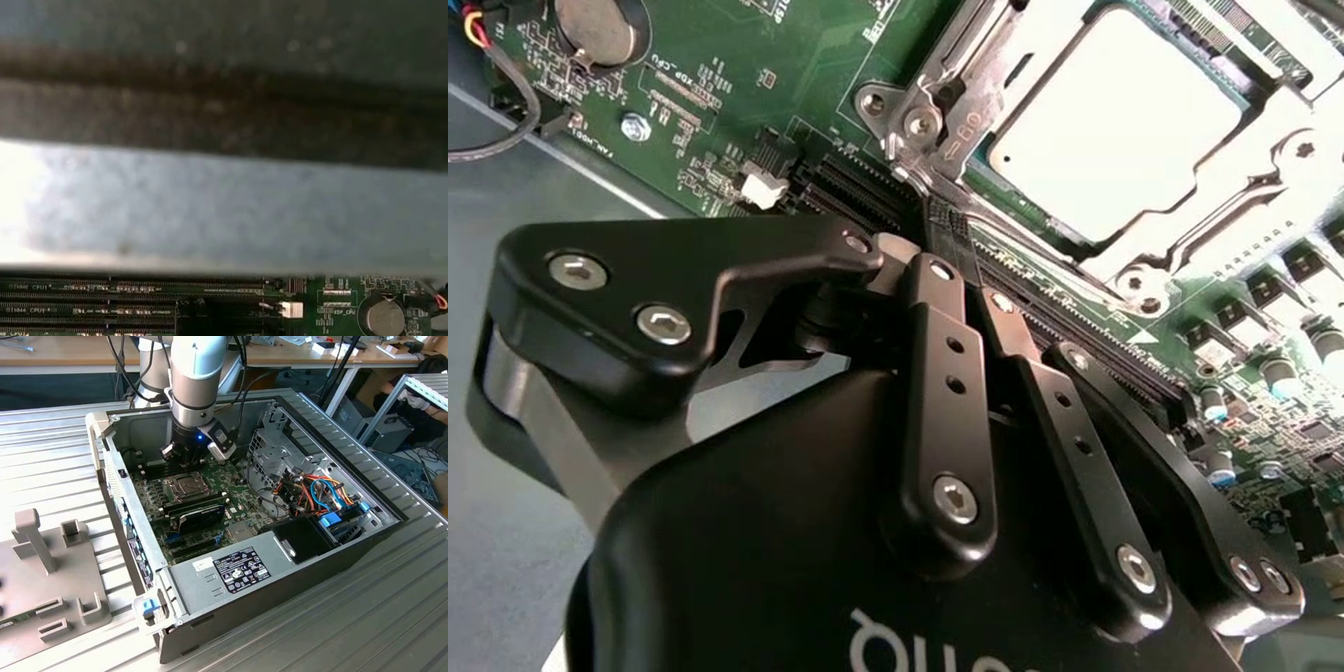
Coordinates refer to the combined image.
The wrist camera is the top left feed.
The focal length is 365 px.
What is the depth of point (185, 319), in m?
0.144
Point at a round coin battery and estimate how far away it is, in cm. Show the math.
Location: (386, 318)
Edges: (371, 305), (401, 335)
Apparent size = √((401 − 371)² + (335 − 305)²) = 42 px
Physical size ≈ 2.1 cm
Depth = focal length × physical size / apparent size = 365 × 2.1 / 42 = 18.2 cm
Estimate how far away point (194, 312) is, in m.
0.150
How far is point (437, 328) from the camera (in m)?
0.204
